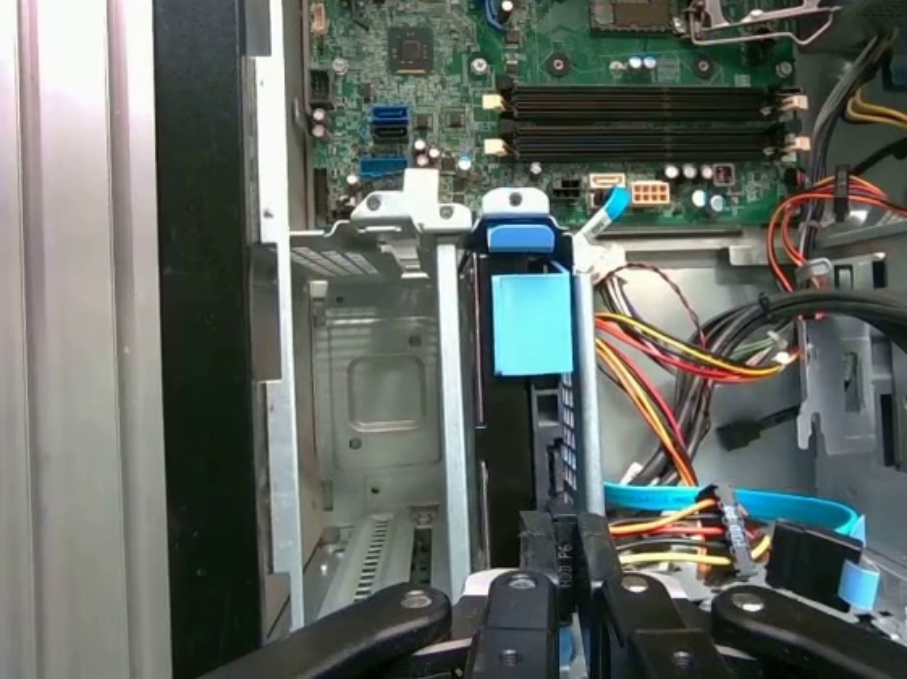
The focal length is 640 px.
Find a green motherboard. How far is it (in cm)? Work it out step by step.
Position in the image: (573, 4)
Edge pixels: (309, 64), (793, 64)
Apparent size = 793 - 309 = 484 px
Actual size ≈ 24.1 cm
Distance = focal length * actual size / apparent size = 640 * 24.1 / 484 = 31.9 cm
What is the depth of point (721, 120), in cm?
31.7
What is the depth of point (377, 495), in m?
0.308
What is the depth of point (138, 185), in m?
0.306
